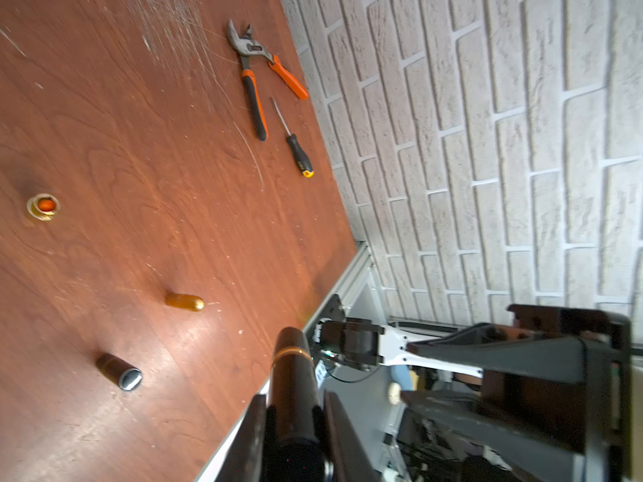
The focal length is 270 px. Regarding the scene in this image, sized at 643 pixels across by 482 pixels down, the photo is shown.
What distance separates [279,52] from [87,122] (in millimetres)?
389

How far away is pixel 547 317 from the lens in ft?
0.581

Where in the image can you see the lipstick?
(292, 376)

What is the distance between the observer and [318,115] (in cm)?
69.7

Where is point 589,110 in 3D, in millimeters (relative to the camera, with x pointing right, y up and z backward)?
(421, 193, -476)

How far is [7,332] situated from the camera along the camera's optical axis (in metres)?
0.221

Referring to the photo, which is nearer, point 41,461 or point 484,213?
point 41,461

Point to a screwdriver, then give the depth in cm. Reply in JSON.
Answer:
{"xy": [295, 142], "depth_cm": 55.8}

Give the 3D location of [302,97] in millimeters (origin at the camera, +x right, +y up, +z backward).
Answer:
(-45, 291, -596)

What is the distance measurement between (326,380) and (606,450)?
525mm

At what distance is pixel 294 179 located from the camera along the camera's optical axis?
0.566 meters

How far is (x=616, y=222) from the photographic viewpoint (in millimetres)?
528

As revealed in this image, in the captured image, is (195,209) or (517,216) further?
(517,216)

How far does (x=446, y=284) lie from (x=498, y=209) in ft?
0.763

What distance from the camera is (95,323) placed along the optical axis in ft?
0.901

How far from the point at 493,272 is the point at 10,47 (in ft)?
2.830

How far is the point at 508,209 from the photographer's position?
598 mm

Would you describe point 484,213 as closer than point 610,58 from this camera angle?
No

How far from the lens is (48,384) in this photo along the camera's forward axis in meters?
0.241
